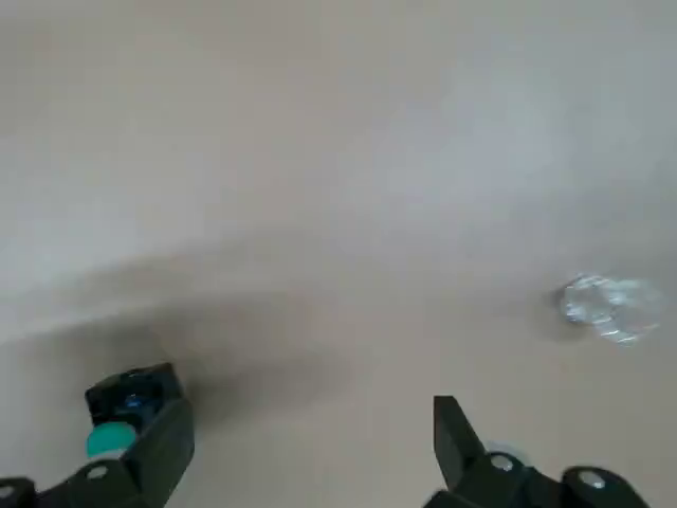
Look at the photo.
sideways offset the tiny green-capped push button near (113, 436) vs gripper left by 189 mm
Which way, up or down in its own camera frame, should the end effector shift to point directly at the tiny green-capped push button near (113, 436)? down
